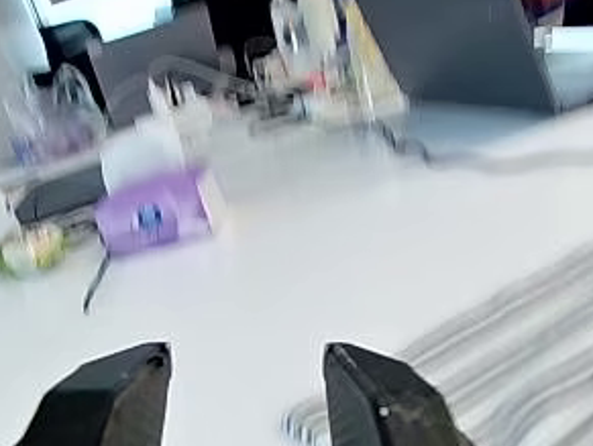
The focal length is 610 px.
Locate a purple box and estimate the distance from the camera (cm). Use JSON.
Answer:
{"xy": [151, 210], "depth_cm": 66.2}

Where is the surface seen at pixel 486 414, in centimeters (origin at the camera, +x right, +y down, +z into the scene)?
(9.4, 9.4, 29.7)

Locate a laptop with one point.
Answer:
[465,13]

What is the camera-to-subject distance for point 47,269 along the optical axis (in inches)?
29.01

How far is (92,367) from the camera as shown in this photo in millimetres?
77

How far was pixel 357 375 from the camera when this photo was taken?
3.08 inches

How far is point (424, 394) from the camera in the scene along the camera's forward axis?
0.072 meters

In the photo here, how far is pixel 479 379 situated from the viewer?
32.4 cm

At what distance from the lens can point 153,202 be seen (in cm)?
66.3

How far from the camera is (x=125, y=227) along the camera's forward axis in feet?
2.176

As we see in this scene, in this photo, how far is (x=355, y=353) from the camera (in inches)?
3.38
